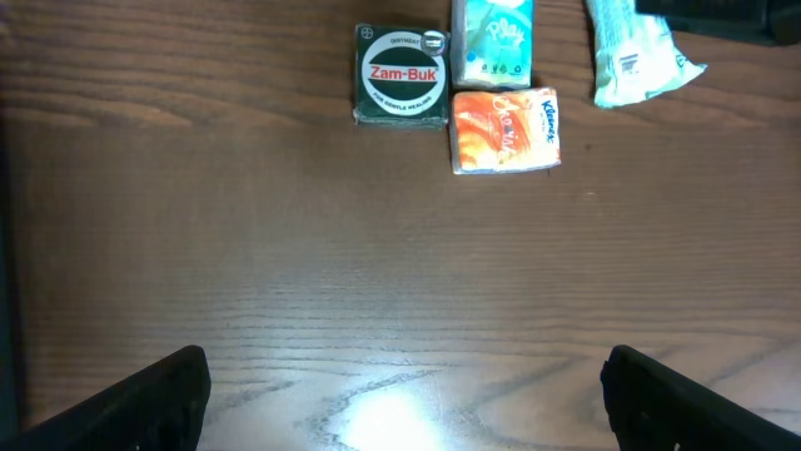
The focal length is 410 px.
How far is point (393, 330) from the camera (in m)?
0.30
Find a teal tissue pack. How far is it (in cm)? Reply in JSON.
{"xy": [493, 23], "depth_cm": 26.7}
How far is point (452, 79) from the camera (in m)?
0.28
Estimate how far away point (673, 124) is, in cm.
32.2
